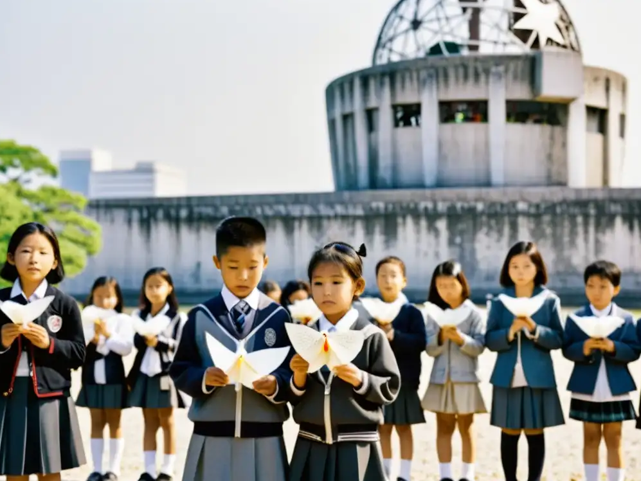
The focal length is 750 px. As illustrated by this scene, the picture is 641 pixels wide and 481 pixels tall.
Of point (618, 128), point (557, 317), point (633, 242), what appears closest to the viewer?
point (557, 317)

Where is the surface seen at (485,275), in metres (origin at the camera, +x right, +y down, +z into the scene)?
(4.57, 0.97, 20.76)

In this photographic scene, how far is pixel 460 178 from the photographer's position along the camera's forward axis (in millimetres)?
23350

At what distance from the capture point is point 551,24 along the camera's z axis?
23.4 meters

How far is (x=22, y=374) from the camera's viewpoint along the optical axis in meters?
3.83

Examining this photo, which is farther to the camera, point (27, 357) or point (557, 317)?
point (557, 317)

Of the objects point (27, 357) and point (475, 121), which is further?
point (475, 121)

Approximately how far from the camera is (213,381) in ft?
10.2

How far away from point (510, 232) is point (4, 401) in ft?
59.6

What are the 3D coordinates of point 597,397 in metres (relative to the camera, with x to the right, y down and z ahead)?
(1.81, 1.02, 4.88)

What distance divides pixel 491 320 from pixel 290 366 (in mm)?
2445

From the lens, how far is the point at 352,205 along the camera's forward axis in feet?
69.5

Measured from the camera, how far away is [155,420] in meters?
5.46

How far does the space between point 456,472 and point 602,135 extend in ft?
69.8

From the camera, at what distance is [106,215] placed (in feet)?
77.2

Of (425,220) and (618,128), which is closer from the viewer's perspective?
(425,220)

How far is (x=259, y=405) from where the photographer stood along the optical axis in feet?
10.9

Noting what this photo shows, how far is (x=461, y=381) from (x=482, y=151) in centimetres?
1863

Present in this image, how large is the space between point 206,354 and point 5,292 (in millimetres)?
1328

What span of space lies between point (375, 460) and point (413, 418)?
76.2 inches

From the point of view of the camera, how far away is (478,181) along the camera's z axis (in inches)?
918

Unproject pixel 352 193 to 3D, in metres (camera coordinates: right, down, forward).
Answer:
(0.89, -1.32, 21.16)

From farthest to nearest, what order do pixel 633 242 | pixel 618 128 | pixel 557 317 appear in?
1. pixel 618 128
2. pixel 633 242
3. pixel 557 317
